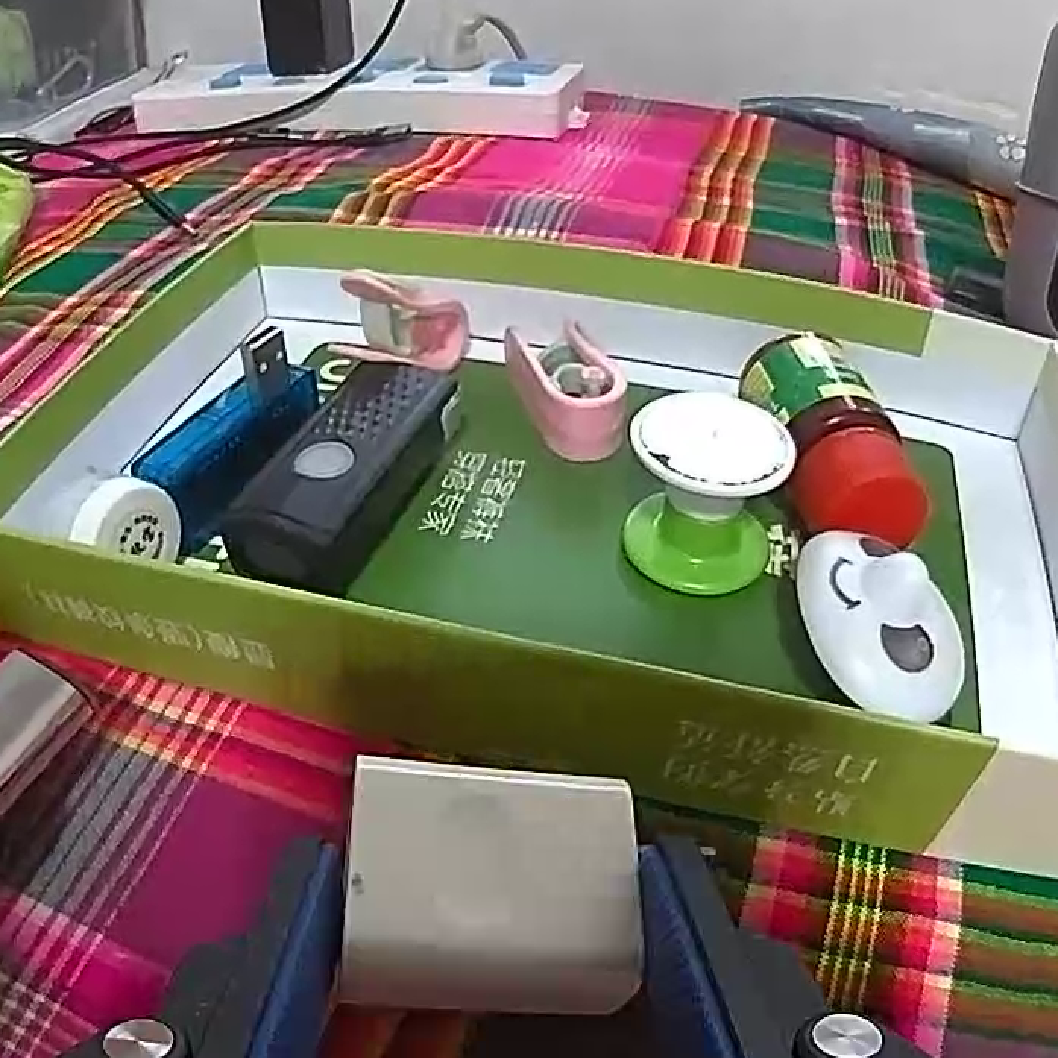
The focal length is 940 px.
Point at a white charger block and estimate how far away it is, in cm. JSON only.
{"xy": [489, 885], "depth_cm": 11.5}
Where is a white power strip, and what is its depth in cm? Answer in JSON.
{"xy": [506, 97], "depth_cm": 40.4}
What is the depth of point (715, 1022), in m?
0.081
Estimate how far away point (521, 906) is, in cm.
11.4
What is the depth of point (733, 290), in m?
0.232
